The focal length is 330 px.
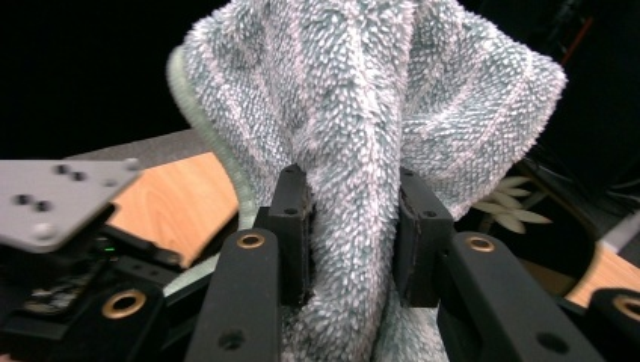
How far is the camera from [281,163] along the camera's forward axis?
9.2 cm

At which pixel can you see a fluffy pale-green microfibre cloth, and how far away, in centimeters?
(363, 113), 7.7 centimeters

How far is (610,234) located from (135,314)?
178.2cm

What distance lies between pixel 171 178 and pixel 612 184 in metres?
1.602

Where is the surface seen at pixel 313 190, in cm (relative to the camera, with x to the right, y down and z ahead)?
(-0.2, 0.3, 8.5)

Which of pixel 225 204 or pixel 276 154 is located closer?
pixel 276 154

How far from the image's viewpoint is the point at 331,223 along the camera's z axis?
0.267 feet

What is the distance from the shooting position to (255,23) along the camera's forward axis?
8.5cm

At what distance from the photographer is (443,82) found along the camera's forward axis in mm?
95

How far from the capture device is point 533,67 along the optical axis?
9.2 cm

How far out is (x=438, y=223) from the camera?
73mm

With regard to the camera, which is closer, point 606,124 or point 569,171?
point 606,124

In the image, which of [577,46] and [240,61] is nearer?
[240,61]

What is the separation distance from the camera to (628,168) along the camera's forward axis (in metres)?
1.235

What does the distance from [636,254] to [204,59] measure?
1805 millimetres

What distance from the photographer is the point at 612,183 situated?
1.289m

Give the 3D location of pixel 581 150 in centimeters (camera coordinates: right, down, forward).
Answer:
(116.6, -13.7, 144.6)
